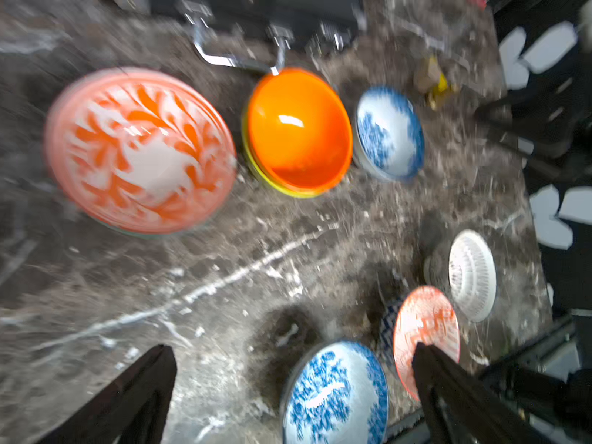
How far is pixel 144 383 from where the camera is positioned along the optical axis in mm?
75

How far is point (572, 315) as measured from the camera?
59.5 centimetres

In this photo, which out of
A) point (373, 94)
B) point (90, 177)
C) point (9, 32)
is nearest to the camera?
point (90, 177)

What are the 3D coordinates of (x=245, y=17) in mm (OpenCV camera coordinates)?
(-55, -207, 263)

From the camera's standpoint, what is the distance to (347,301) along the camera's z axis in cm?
31.7

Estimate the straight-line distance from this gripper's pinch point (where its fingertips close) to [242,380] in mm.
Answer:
190

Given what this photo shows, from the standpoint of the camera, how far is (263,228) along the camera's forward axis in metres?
0.277

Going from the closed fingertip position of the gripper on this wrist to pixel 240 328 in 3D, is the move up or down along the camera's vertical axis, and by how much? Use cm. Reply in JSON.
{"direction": "down", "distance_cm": 5.3}

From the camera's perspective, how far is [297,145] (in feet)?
0.902

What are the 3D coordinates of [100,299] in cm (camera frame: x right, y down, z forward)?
(-16.1, 6.0, 20.6)

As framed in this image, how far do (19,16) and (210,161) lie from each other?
0.192 metres

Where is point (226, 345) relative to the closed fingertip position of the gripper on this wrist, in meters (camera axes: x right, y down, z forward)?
(-0.067, 0.066, 0.150)

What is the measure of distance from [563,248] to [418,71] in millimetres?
550

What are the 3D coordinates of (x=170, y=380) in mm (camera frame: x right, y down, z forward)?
(-46, 54, 91)

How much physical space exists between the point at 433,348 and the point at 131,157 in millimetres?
235

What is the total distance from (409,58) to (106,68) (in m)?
0.448

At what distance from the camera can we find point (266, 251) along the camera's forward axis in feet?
0.904

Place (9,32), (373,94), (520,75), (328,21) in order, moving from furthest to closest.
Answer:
(520,75), (373,94), (328,21), (9,32)

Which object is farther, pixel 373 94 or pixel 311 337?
pixel 373 94

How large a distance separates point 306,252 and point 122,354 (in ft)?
0.634

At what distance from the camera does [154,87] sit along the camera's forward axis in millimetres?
189

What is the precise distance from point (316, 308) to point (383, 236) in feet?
0.456

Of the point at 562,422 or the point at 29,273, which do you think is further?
the point at 562,422

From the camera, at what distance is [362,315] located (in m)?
0.325

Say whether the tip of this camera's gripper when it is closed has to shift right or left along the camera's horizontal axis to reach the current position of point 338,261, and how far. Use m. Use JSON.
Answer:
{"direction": "right", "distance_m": 0.055}

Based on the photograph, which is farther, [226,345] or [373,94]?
[373,94]

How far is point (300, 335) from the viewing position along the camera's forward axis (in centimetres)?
28.4
